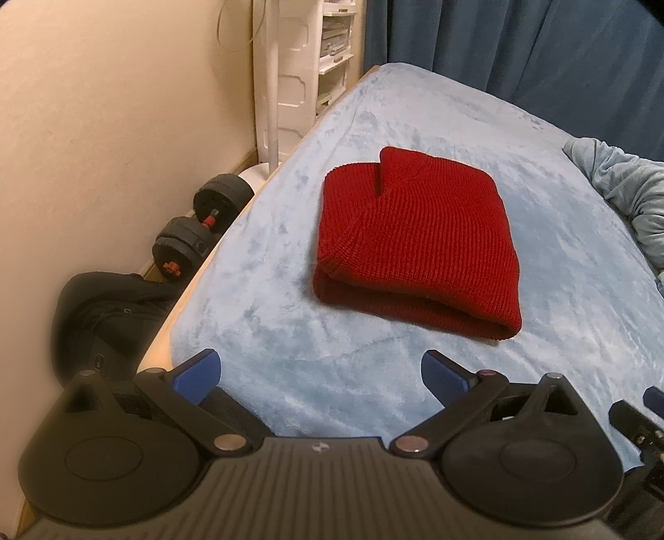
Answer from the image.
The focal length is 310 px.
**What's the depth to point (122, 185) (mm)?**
636 mm.

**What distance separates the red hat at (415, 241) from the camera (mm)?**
321 mm.

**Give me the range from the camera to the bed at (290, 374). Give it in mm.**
285 mm.

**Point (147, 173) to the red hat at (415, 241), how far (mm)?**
733 mm.

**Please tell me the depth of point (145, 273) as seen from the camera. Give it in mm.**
816 mm.

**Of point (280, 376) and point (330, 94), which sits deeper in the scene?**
Point (330, 94).

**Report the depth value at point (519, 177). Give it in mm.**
615 mm.

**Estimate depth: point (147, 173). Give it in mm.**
710 mm.

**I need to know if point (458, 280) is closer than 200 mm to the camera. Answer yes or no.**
No.

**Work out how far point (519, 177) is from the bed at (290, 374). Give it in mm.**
692 mm.

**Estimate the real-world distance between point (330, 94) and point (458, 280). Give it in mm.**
1226 mm.

